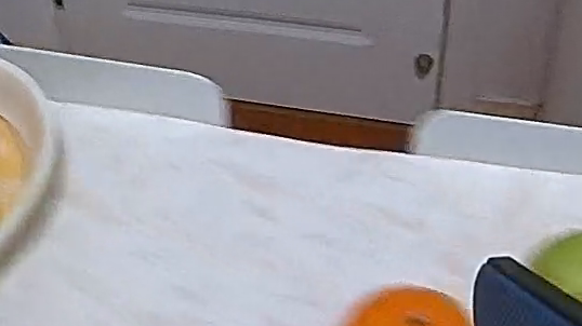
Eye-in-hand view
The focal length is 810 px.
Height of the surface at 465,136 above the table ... 2.2cm
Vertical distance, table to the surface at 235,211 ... 0.0cm
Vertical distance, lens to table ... 31.2cm
